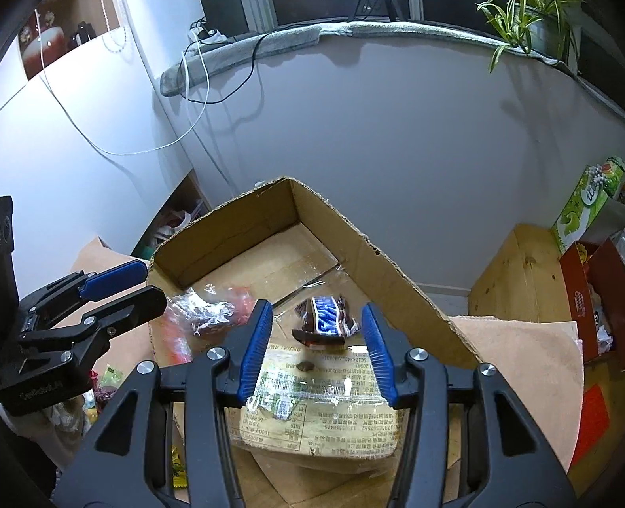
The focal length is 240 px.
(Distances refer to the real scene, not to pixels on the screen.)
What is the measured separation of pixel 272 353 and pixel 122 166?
0.574 metres

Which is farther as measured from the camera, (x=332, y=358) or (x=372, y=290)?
(x=372, y=290)

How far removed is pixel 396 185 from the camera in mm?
535

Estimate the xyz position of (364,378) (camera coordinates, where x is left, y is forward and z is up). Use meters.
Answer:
(-0.032, 0.133, -0.076)

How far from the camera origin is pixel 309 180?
0.597 metres

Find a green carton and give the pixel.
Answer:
(586,201)

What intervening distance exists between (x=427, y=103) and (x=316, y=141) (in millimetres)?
255

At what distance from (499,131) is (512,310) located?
1.416 ft

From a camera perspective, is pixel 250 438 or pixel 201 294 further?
pixel 201 294

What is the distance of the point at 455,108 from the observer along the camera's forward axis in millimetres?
341

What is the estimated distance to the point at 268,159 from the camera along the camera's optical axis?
0.576 metres

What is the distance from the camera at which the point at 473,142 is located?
381 mm

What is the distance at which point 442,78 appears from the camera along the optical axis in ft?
0.993

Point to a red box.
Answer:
[590, 296]

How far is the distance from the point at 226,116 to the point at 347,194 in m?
0.364

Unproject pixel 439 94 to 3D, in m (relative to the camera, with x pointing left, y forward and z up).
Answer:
(-0.233, 0.331, 0.289)

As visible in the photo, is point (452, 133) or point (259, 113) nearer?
point (452, 133)

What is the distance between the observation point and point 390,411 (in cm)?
11.8

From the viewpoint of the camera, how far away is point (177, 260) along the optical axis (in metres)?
0.218
